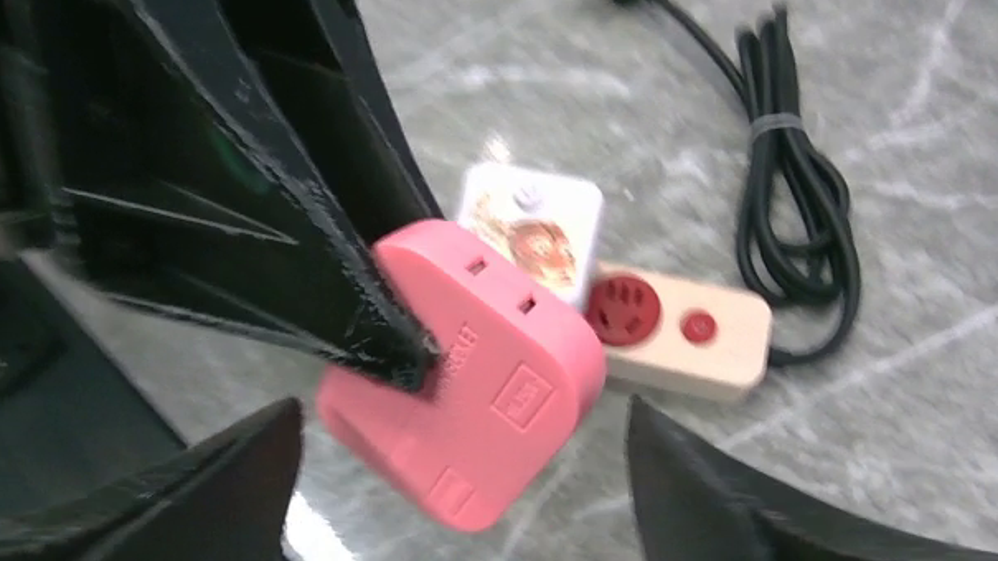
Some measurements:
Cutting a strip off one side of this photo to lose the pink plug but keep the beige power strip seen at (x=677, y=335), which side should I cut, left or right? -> left
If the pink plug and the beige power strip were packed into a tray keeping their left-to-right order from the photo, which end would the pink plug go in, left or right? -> left
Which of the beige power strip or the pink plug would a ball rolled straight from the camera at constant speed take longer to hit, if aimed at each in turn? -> the beige power strip
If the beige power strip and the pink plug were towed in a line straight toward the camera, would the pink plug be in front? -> yes
